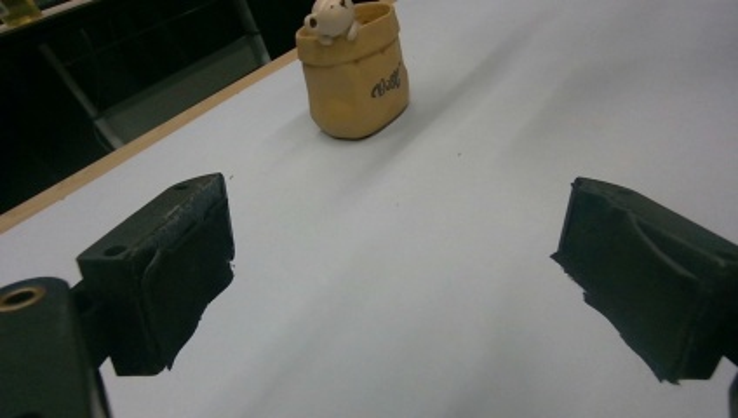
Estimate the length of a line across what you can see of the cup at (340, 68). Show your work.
Physical size ≈ 7.5 cm
Edge pixels: (305, 75), (402, 58)
Size in the image = √((402 − 305)² + (75 − 58)²) = 98 px
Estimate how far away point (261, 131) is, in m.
0.349
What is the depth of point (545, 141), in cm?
24.2
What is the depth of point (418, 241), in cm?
20.5
